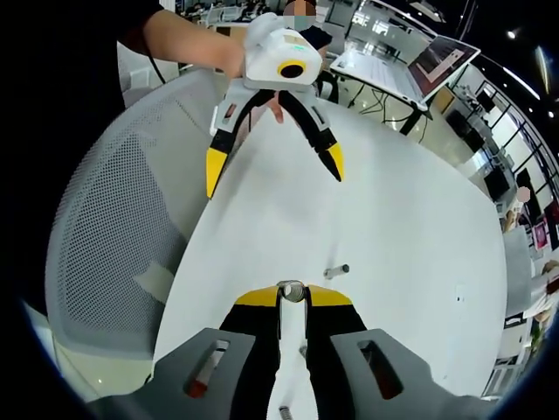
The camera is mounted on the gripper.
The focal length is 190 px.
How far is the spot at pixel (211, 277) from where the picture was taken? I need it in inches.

Around 8.9 in.

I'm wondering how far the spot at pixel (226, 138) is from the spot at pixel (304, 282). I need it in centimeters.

About 20.6 cm.

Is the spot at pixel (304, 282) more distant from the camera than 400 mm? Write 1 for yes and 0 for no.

0

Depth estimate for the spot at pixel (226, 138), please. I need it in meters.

That's 0.167 m.

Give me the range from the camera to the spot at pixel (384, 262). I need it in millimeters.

Roughly 275 mm from the viewpoint.

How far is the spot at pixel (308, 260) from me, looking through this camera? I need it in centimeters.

Roughly 26.0 cm from the viewpoint.

